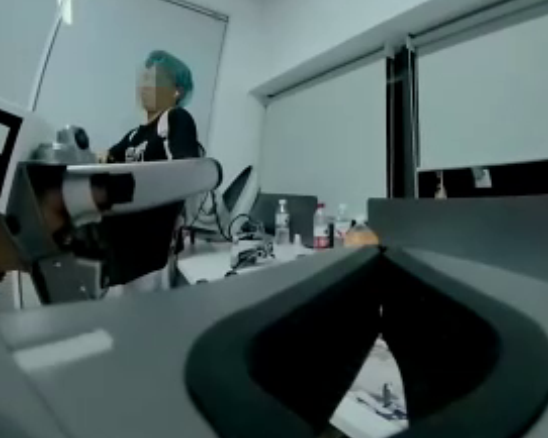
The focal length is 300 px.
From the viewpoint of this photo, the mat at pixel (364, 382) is 43.7cm away.
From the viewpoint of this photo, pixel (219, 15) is 201.7cm away.
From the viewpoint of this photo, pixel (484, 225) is 72.0cm away.
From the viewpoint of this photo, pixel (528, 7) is 62.7cm away.
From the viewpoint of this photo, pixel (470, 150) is 95.1cm away.
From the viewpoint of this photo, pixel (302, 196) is 148.8cm away.
